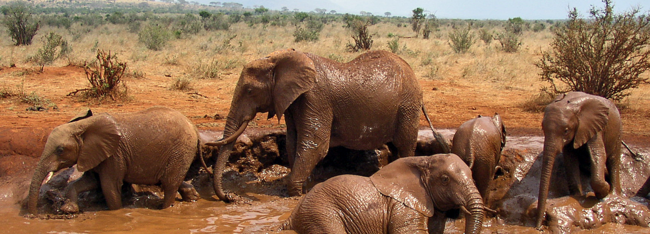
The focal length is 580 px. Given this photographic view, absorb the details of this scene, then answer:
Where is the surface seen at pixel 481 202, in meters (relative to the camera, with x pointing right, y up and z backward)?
(1.20, -0.65, -4.42)

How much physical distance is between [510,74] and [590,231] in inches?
428

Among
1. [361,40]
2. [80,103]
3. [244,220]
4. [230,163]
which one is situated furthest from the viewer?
[361,40]

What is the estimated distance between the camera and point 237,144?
7.89 m

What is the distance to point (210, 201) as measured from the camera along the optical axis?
22.8 feet

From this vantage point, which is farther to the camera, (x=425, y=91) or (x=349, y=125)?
(x=425, y=91)

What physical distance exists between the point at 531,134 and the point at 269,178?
13.6 ft

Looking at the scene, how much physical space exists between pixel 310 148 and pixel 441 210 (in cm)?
224

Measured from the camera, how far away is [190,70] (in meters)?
16.0

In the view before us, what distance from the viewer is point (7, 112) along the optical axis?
1012 cm

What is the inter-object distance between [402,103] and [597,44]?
6.88 m

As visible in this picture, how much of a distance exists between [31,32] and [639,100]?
70.8 feet

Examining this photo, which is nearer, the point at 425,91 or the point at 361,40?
the point at 425,91

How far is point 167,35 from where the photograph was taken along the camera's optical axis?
24406 millimetres

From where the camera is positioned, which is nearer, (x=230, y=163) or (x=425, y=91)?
(x=230, y=163)

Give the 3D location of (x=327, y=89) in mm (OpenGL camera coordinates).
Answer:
(30, 320, -6691)

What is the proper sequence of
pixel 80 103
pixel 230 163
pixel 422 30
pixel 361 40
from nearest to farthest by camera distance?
pixel 230 163 → pixel 80 103 → pixel 361 40 → pixel 422 30

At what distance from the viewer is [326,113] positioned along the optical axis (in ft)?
22.0

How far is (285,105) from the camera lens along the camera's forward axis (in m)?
6.54

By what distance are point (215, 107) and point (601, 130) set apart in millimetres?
7578

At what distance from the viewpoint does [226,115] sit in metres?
10.7

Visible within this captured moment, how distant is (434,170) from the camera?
459 centimetres

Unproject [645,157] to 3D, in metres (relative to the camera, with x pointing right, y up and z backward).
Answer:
(4.07, -0.52, -7.34)
